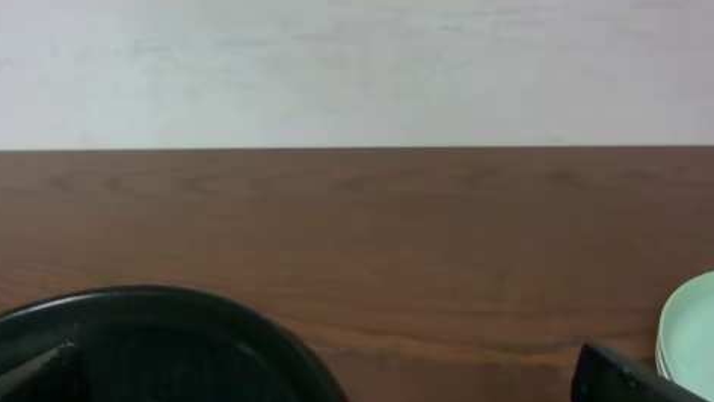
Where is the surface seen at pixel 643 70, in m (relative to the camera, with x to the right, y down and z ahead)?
(0.294, -0.135, 0.524)

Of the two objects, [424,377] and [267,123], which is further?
[267,123]

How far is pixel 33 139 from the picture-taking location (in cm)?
72.7

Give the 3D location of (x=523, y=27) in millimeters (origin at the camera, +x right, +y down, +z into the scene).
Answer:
(173, -181, 526)

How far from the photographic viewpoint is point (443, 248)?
0.43 metres

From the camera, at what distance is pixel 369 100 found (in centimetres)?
59.5

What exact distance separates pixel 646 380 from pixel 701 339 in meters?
0.28

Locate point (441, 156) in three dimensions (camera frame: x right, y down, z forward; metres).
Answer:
(0.098, -0.052, 0.582)

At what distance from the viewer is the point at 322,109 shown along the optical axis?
2.009 ft

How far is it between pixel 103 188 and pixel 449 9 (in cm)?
46.0

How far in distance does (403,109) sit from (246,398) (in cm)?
39.5

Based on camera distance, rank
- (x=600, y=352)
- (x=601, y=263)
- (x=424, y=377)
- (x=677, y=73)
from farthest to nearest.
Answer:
(x=677, y=73), (x=601, y=263), (x=424, y=377), (x=600, y=352)

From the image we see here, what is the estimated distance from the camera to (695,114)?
21.05 inches

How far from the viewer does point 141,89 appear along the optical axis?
649 millimetres

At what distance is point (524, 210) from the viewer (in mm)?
466

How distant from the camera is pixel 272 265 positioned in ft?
1.39

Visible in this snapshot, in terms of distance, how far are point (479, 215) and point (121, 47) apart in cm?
49.9

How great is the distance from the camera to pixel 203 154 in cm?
65.4

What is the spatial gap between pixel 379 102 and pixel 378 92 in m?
0.01

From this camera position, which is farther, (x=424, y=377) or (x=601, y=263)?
(x=601, y=263)

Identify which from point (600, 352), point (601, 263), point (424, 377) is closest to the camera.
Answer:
point (600, 352)

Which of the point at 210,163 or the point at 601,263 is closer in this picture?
the point at 601,263

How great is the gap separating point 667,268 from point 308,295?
27.2cm
